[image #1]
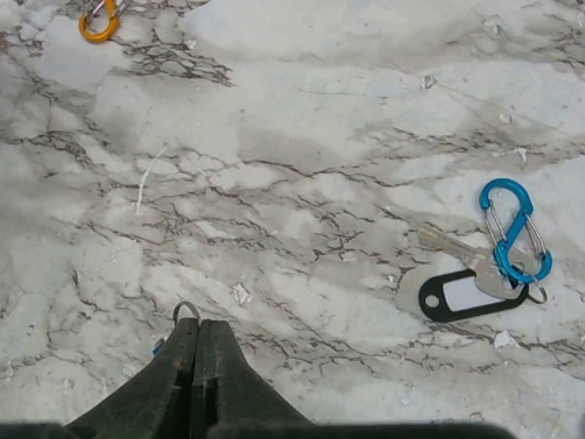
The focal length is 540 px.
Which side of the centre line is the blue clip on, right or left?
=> Right.
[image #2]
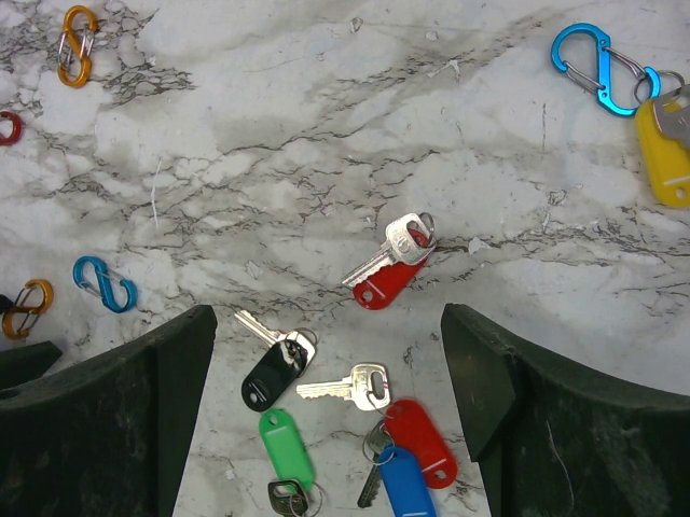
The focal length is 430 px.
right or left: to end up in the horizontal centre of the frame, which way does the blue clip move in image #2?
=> Right.
